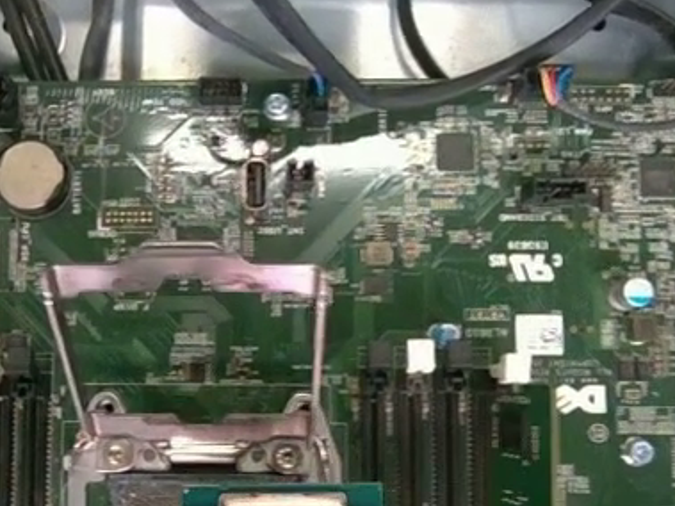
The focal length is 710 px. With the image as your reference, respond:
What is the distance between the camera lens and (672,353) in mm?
209

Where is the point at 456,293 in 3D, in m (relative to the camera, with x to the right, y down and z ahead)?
(0.033, 0.012, 0.206)

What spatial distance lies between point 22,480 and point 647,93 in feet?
0.69

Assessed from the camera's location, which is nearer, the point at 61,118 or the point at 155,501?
the point at 155,501

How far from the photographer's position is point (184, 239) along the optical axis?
0.20 meters

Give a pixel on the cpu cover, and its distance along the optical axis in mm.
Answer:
(184, 273), 199 mm

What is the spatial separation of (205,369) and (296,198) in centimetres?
5.5

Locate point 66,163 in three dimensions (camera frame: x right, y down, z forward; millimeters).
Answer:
(-78, -26, 200)

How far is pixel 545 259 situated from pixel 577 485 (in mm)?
64

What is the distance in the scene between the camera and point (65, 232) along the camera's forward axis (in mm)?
198

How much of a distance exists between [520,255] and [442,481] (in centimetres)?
6.8

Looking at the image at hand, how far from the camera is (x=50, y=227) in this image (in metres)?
0.20

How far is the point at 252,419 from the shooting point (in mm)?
192

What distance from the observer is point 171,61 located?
22.5 centimetres

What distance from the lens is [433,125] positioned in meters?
0.21

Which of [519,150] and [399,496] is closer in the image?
[399,496]

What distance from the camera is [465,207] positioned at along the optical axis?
211mm
